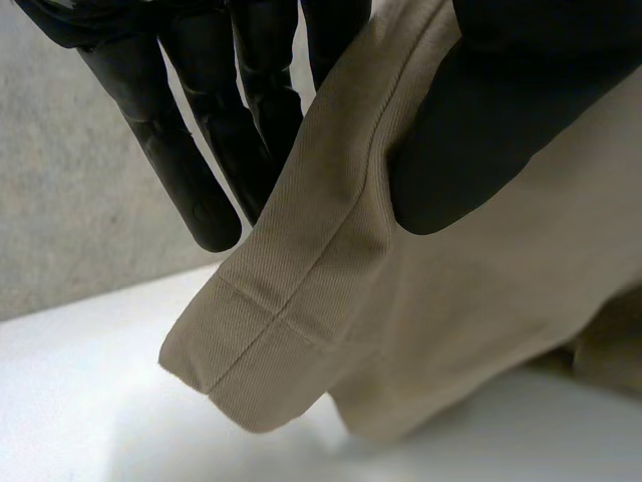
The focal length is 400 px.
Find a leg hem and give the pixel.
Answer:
(252, 342)

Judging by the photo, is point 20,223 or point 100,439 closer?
point 100,439

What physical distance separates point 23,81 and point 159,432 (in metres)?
0.481

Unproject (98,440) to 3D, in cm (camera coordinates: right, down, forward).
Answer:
(-13.4, 11.7, 23.3)

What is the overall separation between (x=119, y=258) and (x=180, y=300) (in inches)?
6.20

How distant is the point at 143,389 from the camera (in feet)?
0.923

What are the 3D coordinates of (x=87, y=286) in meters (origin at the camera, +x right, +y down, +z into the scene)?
(-0.327, 0.059, 0.546)

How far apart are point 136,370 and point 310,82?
0.499 metres

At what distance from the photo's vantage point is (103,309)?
0.486m

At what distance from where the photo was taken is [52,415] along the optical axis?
0.879 ft

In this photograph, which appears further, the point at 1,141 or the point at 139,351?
the point at 1,141

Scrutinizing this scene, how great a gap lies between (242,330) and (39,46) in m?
0.556

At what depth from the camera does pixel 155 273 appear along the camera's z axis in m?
0.582

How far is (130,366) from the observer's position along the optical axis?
12.58 inches

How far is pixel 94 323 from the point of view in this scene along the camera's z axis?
17.19 inches

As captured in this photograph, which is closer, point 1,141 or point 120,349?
point 120,349

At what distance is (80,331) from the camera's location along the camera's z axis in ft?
1.373

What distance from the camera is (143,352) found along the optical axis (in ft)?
1.110
